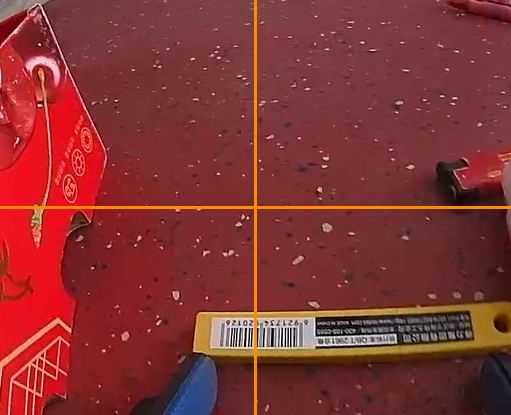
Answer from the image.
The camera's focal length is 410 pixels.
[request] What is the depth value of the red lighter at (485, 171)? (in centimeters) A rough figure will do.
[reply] 14 cm
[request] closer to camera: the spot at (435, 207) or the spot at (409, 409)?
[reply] The spot at (409, 409)
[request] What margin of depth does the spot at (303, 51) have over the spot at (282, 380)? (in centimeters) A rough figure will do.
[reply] 12 cm
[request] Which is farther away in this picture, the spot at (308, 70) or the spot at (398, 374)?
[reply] The spot at (308, 70)
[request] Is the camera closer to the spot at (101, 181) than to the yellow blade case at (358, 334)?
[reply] Nope
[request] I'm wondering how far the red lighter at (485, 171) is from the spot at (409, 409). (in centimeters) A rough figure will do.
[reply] 10 cm
